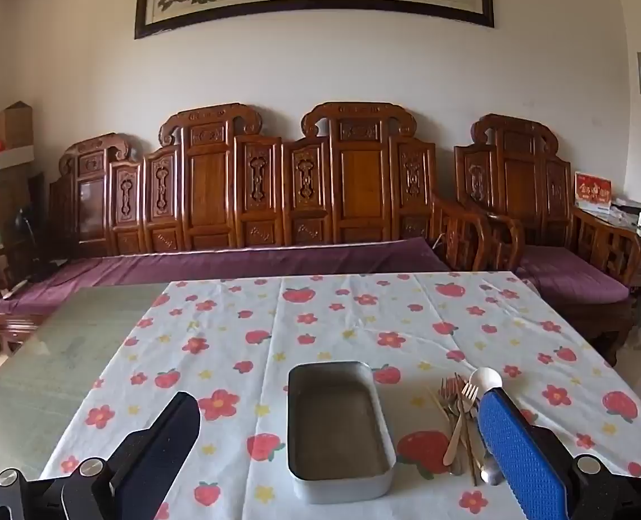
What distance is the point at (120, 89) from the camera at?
~1.45 m.
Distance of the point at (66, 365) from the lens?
~0.57 m.
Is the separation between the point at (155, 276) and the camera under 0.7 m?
No.
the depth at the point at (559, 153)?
~1.50 m.
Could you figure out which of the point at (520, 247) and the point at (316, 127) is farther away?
The point at (316, 127).
